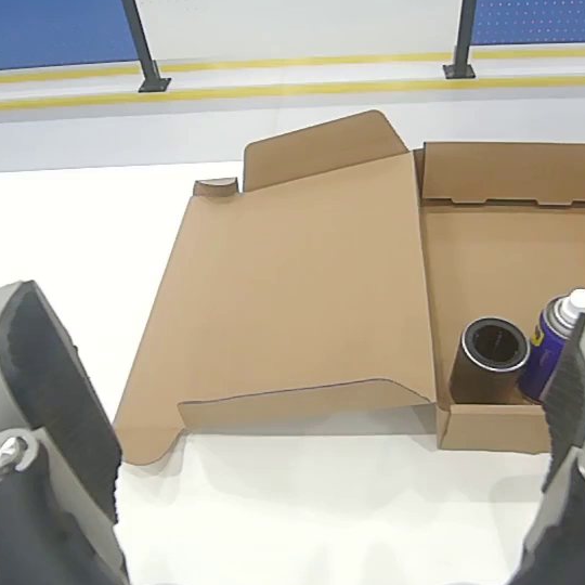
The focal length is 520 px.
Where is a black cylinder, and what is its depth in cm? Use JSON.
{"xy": [493, 348], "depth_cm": 40.6}
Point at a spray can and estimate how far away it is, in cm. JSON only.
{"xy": [556, 320], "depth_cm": 36.6}
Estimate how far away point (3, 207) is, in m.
0.649
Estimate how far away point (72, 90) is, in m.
2.520
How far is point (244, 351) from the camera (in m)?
0.457
